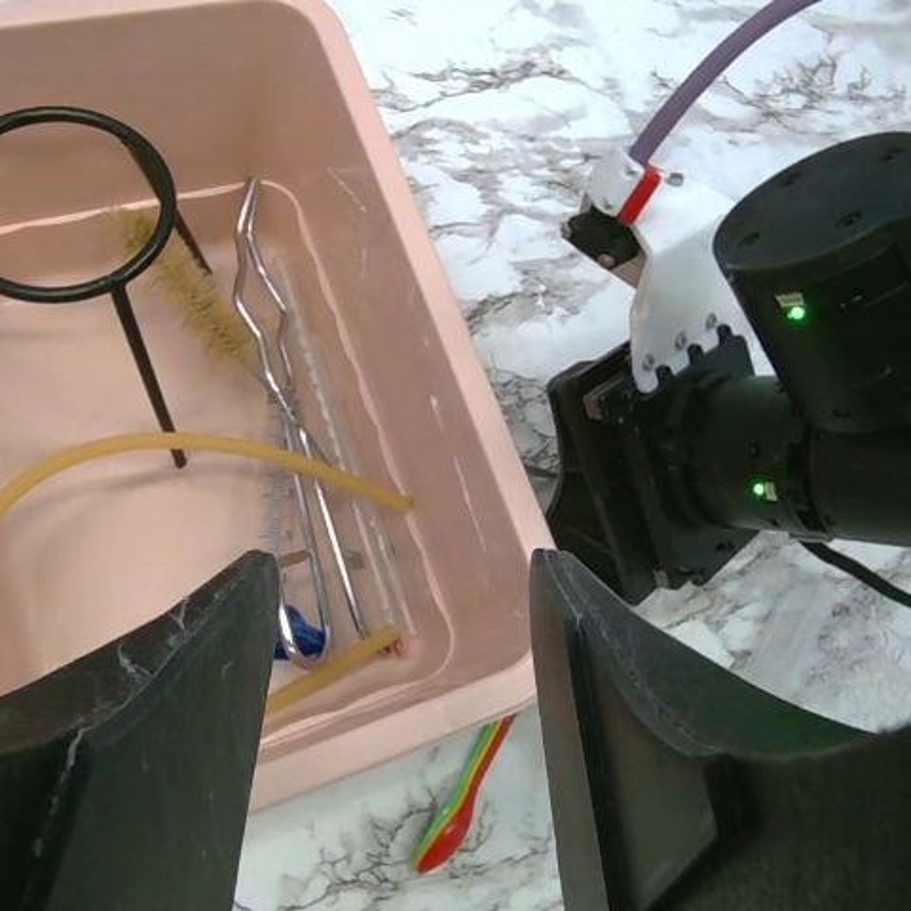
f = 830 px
Imagine someone sliding the stem at (57, 200) over to the pink tub at (414, 361). Right or left, in the image?
Right
Across the image, toward the pink tub at (414, 361), which way does the small brush at (186, 295) need to go? Left or right?
Right
Quick one: in the image, is the small brush at (186, 295) down or up from the long tan rubber tube at (57, 462)?
Up
Getting the long tan rubber tube at (57, 462) to the pink tub at (414, 361) means moving it which way on screen, right or left?
Right
Would the fingertips end up beyond the long tan rubber tube at (57, 462) if the gripper moved forward exactly 6.6 centimeters?
No
Is the long tan rubber tube at (57, 462) down or up from the stem at (57, 200) as it appears in the image?
Down
On screen, relative to the stem at (57, 200), is the pink tub at (414, 361) up or down?
Down
